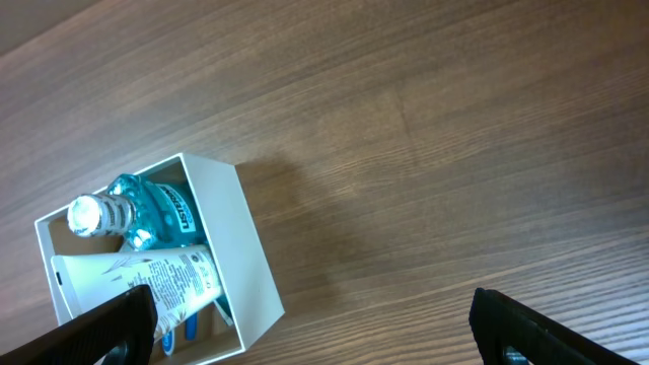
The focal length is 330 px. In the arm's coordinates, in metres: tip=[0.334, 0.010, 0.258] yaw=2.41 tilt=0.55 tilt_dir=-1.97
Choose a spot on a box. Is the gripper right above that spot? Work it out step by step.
Box: at (210, 180)
Spot straight below the gripper: (370, 235)
Gap right in the image ≈ -0.155 m
Gap up in the image ≈ 0.056 m
Image right, in the arm's axes = (cos(yaw), sin(yaw)) = (cos(2.41), sin(2.41)) = (-0.744, 0.668)
Image up, in the arm's axes = (-sin(yaw), cos(yaw)) = (-0.668, -0.744)
Move = gap right × image right + gap up × image up = -0.155 × (-0.744, 0.668) + 0.056 × (-0.668, -0.744) = (0.078, -0.145) m
Goal = tip + move = (0.334, 0.010) + (0.078, -0.145) = (0.412, -0.135) m
Distance to move = √(0.078² + (-0.145)²) = 0.165 m
Lined up (within 0.02 m)? 0.165 ≥ 0.02, so no
